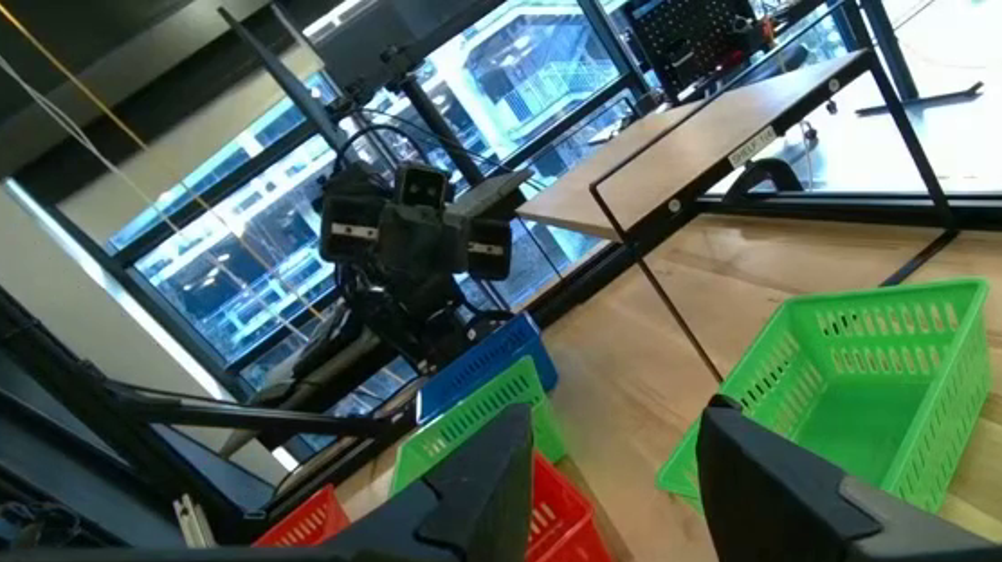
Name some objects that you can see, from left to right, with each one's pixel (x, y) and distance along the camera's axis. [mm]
red plastic basket: [321, 516]; 583 mm
green plastic basket: [442, 436]; 557 mm
green plastic basket: [887, 386]; 331 mm

